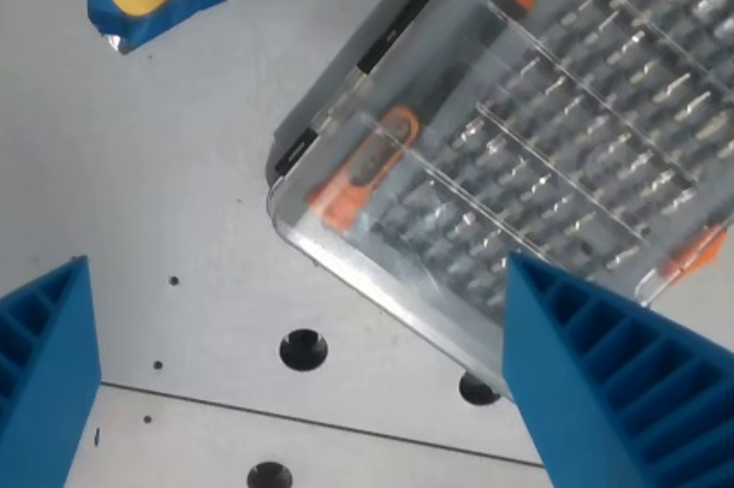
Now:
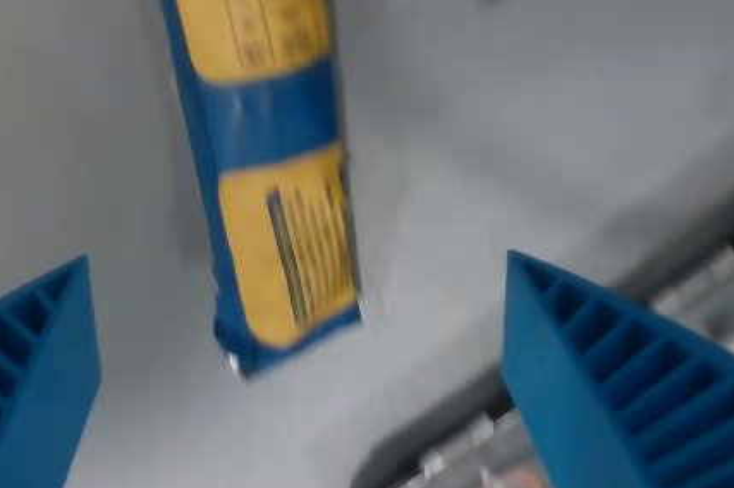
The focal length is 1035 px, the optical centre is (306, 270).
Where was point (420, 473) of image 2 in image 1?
[315, 137]
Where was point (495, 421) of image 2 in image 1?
[369, 71]
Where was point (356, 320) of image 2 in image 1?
out of view
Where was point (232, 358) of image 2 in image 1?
[112, 40]
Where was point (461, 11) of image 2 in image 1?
out of view
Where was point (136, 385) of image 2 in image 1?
[55, 107]
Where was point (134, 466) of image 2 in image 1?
[74, 187]
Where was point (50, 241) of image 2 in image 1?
out of view
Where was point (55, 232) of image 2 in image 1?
out of view
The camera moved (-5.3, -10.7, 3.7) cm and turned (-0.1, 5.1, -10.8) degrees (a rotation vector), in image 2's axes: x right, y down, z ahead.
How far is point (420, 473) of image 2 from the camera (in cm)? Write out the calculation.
Same point in image 1: (315, 137)
Lens distortion: small
With the camera's turn undone = (315, 137) rotated by (0.1, -5.1, 10.8) degrees = (248, 130)
Disparity in y = 130 - 473 = -343 px
Pixels from centre = 130 - 270 = -140 px
Depth = (focal length · move down - pixels from centre · move ahead) / disparity = (1035 · (-10.7) - (-140) · 3.7) / (-343) = (-11074.5 - (-518)) / (-343) = -10556.5 / (-343) = 30.8 cm
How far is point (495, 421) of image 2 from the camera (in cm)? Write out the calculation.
Same point in image 1: (369, 71)
Lens distortion: small
With the camera's turn undone = (369, 71) rotated by (0.1, -5.1, 10.8) degrees = (314, 76)
Disparity in y = 76 - 421 = -345 px
Pixels from centre = 76 - 270 = -194 px
Depth = (focal length · move down - pixels from centre · move ahead) / disparity = (1035 · (-10.7) - (-194) · 3.7) / (-345) = (-11074.5 - (-717.8)) / (-345) = -10356.7 / (-345) = 30.0 cm
